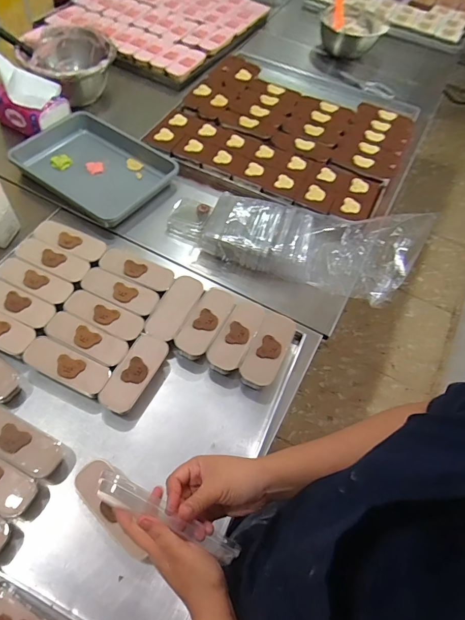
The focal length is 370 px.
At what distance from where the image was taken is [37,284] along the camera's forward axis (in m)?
0.677

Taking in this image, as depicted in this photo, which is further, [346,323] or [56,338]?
[346,323]

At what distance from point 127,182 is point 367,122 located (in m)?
0.666

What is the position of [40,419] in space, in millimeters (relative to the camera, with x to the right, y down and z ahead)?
(-334, 192, 566)

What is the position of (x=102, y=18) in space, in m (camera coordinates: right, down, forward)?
(-0.415, -0.868, 1.248)

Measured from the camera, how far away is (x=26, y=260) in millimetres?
703

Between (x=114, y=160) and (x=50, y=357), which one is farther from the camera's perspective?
(x=114, y=160)

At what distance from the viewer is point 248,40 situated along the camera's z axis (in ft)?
4.288

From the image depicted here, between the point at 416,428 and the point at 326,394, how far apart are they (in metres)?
1.206

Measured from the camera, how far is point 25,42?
3.371 feet

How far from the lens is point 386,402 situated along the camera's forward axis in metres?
1.481

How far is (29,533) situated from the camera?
1.513 ft

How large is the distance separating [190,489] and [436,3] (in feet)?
6.179

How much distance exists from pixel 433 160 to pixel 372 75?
1148 millimetres

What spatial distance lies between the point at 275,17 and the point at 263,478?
1559 millimetres

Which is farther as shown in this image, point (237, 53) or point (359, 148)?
point (237, 53)

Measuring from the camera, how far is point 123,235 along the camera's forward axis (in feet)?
2.745

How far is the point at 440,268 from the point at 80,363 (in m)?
1.811

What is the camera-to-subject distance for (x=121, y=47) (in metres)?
1.171

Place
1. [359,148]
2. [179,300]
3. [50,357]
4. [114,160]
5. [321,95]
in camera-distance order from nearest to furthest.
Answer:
[50,357]
[179,300]
[114,160]
[359,148]
[321,95]

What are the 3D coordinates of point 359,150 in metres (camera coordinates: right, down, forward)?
(0.304, -0.381, 1.085)

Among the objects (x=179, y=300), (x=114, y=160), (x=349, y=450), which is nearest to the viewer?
(x=349, y=450)

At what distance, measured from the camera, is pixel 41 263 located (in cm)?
70.7
